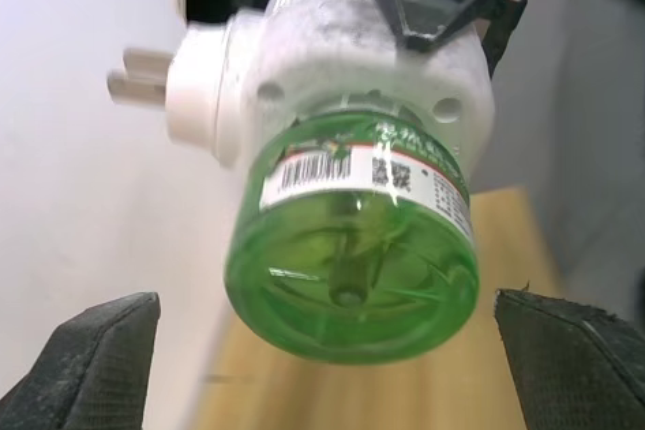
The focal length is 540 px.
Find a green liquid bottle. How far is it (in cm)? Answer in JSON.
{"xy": [329, 272], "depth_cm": 10.0}
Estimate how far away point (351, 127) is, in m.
0.10
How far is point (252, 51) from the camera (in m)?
0.12
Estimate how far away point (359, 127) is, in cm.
9.9
